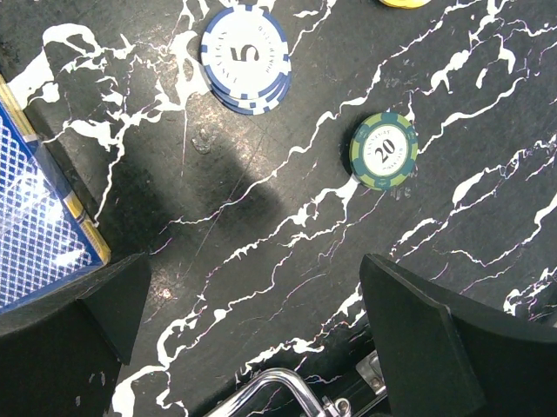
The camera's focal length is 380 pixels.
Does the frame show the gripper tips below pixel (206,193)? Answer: Yes.
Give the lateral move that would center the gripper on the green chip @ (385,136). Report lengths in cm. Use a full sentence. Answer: The side-to-side move that centers the gripper on the green chip @ (385,136) is 6.9 centimeters to the right.
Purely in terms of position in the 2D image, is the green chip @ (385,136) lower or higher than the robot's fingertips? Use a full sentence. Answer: The green chip @ (385,136) is higher in the 2D image.
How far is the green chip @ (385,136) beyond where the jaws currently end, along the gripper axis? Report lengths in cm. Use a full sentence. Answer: The approach depth from the fingertips to the green chip @ (385,136) is about 7.5 centimeters.
